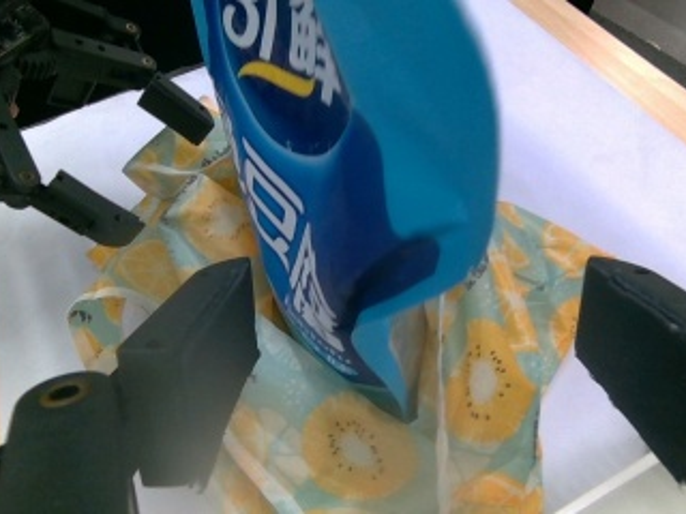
Input: From the camera, how far is the carrier bag @ (359, 444), in cm?
Output: 18 centimeters
Input: Which one is closer to the lens, pixel (101, 127) or pixel (427, 354), in this image?
Output: Pixel (427, 354)
Input: How far from the camera would you say pixel (575, 463) is, in cm?
Output: 24 centimeters
